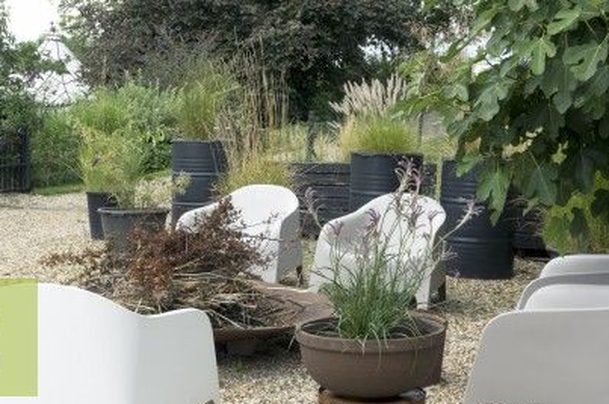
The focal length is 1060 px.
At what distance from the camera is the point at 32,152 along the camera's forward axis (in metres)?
15.7

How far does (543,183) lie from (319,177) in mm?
5433

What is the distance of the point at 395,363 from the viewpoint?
2785mm

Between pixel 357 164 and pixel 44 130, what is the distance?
936 cm

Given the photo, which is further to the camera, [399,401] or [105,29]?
[105,29]

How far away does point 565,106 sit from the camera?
2.74m

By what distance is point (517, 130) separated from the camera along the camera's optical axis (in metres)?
3.15

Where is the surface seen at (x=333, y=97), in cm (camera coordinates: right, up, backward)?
(49, 179, -1839)

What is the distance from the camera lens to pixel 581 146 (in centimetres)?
318

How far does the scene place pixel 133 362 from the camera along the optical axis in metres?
3.01

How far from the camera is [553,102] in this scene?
9.30ft

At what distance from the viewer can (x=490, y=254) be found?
703 centimetres

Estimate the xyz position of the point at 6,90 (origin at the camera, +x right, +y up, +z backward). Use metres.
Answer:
(-5.13, 1.92, -18.31)

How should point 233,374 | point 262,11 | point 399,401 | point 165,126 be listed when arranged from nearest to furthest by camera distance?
1. point 399,401
2. point 233,374
3. point 165,126
4. point 262,11

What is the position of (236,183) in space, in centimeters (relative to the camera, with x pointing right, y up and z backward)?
(-51, 13, -793)

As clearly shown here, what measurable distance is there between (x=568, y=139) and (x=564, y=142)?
151 millimetres

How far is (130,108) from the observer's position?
1253 cm

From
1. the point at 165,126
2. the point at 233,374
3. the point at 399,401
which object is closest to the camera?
the point at 399,401

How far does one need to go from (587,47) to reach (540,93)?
429 millimetres

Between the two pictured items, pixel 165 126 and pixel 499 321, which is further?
pixel 165 126

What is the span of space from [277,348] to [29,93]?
12954 mm

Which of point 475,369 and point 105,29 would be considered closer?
point 475,369

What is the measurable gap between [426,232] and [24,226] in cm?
584
